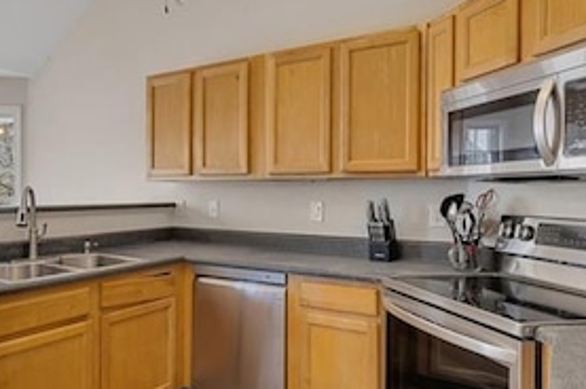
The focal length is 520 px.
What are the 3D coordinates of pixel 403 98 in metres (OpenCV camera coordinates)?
(0.51, -0.48, 2.70)

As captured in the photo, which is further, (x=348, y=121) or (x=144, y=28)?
(x=144, y=28)

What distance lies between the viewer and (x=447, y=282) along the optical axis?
7.37 ft

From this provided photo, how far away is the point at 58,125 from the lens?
4.67 metres

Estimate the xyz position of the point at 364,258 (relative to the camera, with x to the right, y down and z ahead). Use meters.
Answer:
(0.37, 0.37, 3.04)

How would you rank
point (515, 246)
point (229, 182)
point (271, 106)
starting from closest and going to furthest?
1. point (515, 246)
2. point (271, 106)
3. point (229, 182)

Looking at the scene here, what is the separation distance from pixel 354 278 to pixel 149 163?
1.76m

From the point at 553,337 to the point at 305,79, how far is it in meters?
1.89

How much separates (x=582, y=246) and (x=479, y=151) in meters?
0.51

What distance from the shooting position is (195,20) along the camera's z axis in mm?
3761

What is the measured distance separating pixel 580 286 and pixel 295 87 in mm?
1673

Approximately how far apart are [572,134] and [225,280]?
176 centimetres

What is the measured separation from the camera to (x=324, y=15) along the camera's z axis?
10.8 ft

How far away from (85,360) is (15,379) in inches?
14.5

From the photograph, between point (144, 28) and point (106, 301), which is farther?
point (144, 28)

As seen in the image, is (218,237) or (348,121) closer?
(348,121)

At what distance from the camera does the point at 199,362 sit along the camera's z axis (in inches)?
116

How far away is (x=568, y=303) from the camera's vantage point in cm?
194

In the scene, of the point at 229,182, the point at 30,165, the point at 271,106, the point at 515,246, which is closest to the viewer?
the point at 515,246

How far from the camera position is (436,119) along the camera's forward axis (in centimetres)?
259

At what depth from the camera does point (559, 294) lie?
2.08 meters

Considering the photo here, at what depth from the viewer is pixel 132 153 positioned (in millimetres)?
4095

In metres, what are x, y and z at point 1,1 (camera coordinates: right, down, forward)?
(-2.44, -1.61, 4.03)
